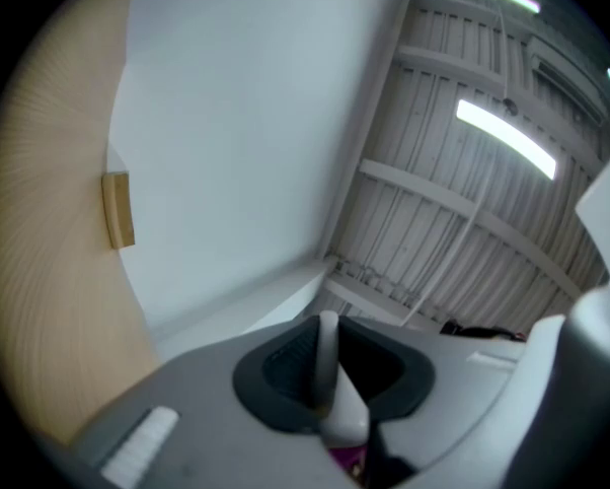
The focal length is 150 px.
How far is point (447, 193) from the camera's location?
109.3 cm

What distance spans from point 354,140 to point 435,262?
5.722 ft

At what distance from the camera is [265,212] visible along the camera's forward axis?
3.282ft

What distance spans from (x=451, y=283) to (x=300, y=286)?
1.901 meters

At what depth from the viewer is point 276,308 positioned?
3.965ft

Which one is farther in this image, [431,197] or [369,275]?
[369,275]

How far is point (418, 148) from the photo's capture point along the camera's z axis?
1.316 m

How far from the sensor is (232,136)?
59.2 cm

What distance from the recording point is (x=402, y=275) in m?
1.777

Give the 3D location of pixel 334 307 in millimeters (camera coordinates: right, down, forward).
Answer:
(512, 1120, 2537)

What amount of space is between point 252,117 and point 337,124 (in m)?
0.825

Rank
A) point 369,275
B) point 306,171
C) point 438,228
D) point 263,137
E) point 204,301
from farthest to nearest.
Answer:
point 369,275 > point 438,228 > point 306,171 > point 204,301 > point 263,137

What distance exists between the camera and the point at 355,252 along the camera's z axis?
2099 mm

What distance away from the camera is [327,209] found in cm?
169.2

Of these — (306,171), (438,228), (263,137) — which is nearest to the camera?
(263,137)

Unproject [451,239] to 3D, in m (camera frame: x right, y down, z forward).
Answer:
(1.713, -0.049, 1.337)

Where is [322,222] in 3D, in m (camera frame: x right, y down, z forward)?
(0.204, -0.254, 1.745)

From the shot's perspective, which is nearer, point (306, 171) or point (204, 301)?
point (204, 301)

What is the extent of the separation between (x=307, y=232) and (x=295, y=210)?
0.386 m

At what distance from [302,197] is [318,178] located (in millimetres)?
245

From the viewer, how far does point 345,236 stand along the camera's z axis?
2.132 metres

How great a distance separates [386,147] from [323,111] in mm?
1089

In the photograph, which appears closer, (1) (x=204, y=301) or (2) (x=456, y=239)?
(1) (x=204, y=301)
